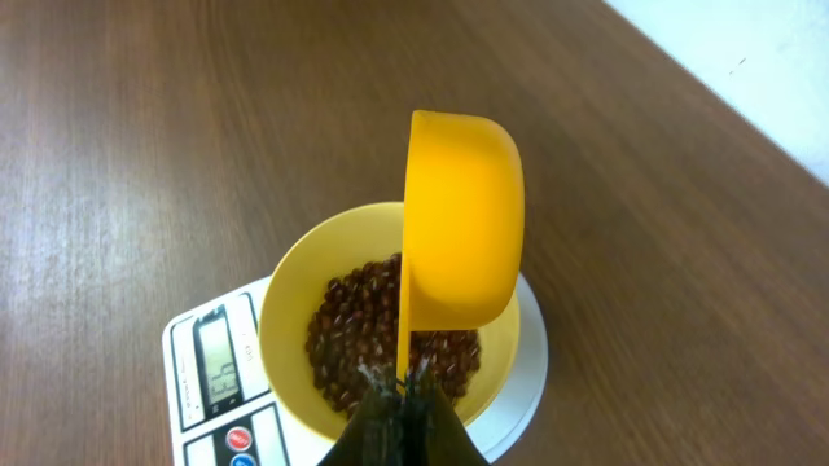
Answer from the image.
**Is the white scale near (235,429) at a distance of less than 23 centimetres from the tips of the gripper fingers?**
Yes

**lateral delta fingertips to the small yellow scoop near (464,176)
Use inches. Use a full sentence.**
The lateral move that lines the hand up with the small yellow scoop near (464,176) is 0.5 inches right.

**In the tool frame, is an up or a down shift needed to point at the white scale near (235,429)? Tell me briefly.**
Go down.

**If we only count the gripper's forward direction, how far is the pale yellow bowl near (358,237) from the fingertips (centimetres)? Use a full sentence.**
Ignoring sideways offset, the pale yellow bowl near (358,237) is ahead of the fingertips along the gripper's pointing direction by 13.8 centimetres.

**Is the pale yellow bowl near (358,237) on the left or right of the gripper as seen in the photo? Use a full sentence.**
The pale yellow bowl near (358,237) lies to the gripper's left.

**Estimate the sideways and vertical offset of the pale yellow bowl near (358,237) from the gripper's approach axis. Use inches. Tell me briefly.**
You'd move 1.2 inches left and 1.1 inches down.

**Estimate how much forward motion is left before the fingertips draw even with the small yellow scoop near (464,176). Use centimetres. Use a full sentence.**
In the pointing direction, the distance still to close between the jaws and the small yellow scoop near (464,176) is 2.6 centimetres.

